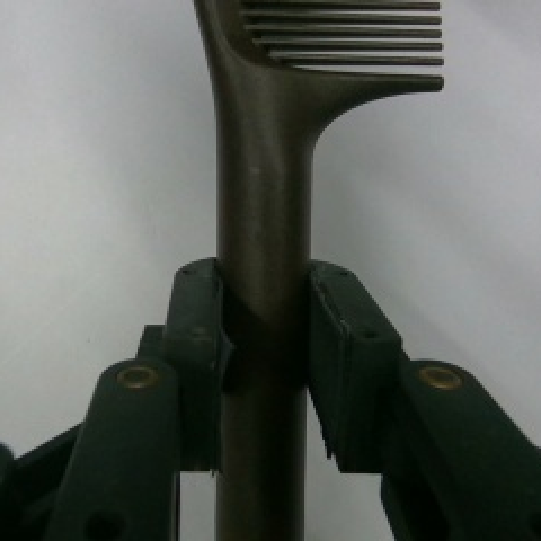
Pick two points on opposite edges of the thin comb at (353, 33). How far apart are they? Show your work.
Real size ≈ 3.1 cm
Edge pixels: (251, 33), (440, 33)
Size in the image = 440 − 251 = 189 px
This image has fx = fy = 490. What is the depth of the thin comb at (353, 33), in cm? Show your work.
Distance from the camera = focal length × real size / size in the image = 490 × 3.1 / 189 = 8.0 cm
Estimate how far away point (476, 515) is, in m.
0.046
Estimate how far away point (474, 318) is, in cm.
14.6
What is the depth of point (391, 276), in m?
0.149
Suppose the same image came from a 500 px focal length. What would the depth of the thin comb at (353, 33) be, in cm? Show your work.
Distance from the camera = focal length × real size / size in the image = 500 × 3.1 / 189 = 8.2 cm
